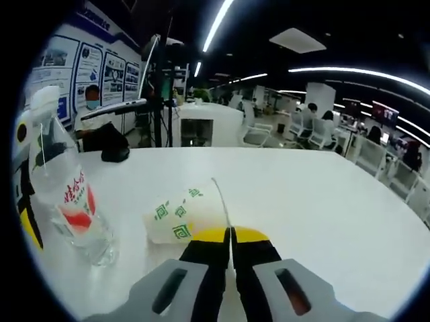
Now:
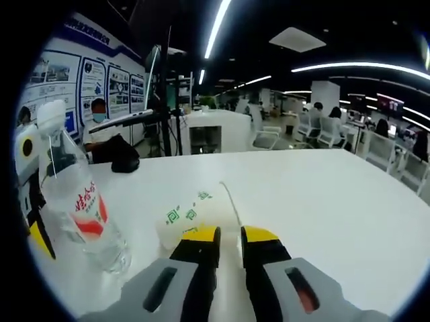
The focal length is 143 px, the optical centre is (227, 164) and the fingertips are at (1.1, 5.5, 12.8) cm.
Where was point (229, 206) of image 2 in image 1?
[219, 205]
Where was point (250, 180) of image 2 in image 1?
[239, 178]
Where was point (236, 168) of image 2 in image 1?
[225, 164]
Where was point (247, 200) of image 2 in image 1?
[236, 198]
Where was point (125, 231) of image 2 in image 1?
[112, 224]
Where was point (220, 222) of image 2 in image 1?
[209, 221]
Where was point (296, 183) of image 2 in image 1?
[284, 183]
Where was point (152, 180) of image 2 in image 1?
[141, 172]
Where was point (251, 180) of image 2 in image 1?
[240, 177]
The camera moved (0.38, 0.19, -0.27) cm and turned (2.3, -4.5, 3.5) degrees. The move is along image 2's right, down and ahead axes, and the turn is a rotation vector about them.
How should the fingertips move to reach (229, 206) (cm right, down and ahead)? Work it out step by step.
Match in image 1: (219, 205)
Lens distortion: small
Corrected for the turn = (219, 205) rotated by (-2.3, 4.5, -3.5) degrees = (233, 211)
Shift in y = 211 − 206 = 5 px, too small to triangulate
Depth by eye ≈ 14.5 cm
Right of the camera = (x − centre x) × depth ÷ focal length = (229 − 227) × 14.5 ÷ 143 = 0.2 cm
Down from the camera = (y − centre y) × depth ÷ focal length = (206 − 164) × 14.5 ÷ 143 = 4.3 cm
Offset = (right, down, depth) − fingertips = (0.2, 4.3, 14.5) − (1.1, 5.5, 12.8) = (-0.9, -1.2, 1.7) cm
Between the fingers? no
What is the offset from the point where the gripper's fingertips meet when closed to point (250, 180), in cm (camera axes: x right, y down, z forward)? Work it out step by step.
Match in image 1: (239, 178)
Lens distortion: small
Corrected for the turn = (239, 178) rotated by (-2.3, 4.5, -3.5) degrees = (252, 183)
Shift in y = 183 − 180 = 3 px, too small to triangulate
Depth by eye ≈ 29.9 cm
Right of the camera ≈ 5.0 cm
Down from the camera ≈ 3.5 cm
Offset = (right, down, depth) − fingertips = (5.0, 3.5, 29.9) − (1.1, 5.5, 12.8) = (3.9, -2.0, 17.1) cm
Between the fingers? no
